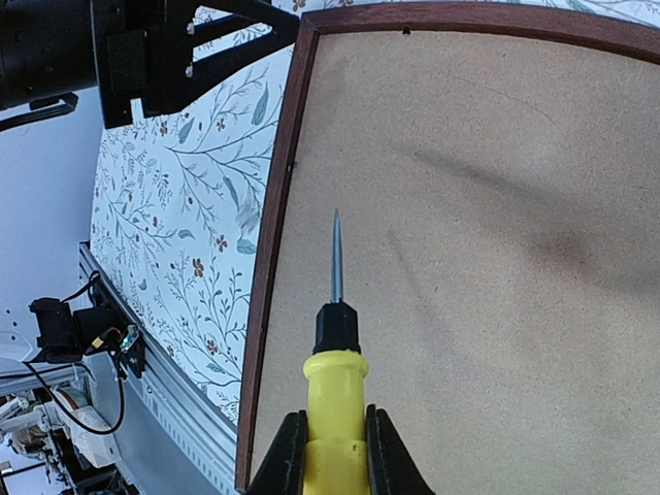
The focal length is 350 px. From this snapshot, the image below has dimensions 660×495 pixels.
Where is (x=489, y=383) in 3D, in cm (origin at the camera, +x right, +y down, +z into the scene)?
(8.4, 7.3, 16.4)

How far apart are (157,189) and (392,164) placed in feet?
0.932

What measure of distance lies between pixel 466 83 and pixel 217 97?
0.721 ft

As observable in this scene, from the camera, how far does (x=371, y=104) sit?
0.631 feet

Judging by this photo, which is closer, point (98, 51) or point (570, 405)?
point (98, 51)

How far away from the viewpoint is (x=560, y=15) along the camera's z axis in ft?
0.397

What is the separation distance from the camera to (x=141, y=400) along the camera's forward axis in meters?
0.447

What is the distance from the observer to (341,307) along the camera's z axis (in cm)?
10.7

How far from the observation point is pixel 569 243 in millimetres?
139

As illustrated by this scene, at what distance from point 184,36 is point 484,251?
17.0 cm

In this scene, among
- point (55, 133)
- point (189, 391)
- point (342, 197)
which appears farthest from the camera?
point (55, 133)

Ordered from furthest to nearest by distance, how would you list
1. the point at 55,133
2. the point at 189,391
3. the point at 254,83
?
the point at 55,133 > the point at 189,391 > the point at 254,83

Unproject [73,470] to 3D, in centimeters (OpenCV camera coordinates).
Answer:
(-235.2, 204.7, 214.0)

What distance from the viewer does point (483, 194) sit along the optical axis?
0.531 feet

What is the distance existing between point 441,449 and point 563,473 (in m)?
0.076

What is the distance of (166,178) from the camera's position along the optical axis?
34.2 cm

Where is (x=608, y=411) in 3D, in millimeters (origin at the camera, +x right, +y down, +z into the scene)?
(141, 84, 126)

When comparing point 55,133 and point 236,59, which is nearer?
point 236,59

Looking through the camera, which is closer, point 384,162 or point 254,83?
point 384,162

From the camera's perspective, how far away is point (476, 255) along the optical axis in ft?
0.545

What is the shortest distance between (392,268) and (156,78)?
0.154m

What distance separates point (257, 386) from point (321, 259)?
0.126 m

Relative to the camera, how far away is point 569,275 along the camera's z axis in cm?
13.9
